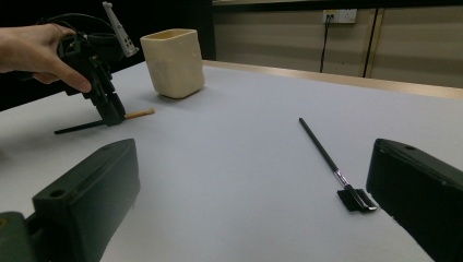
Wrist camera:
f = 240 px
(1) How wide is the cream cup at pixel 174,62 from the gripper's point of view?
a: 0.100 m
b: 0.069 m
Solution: a
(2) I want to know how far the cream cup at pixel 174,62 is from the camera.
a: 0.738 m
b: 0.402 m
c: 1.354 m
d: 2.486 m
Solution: b
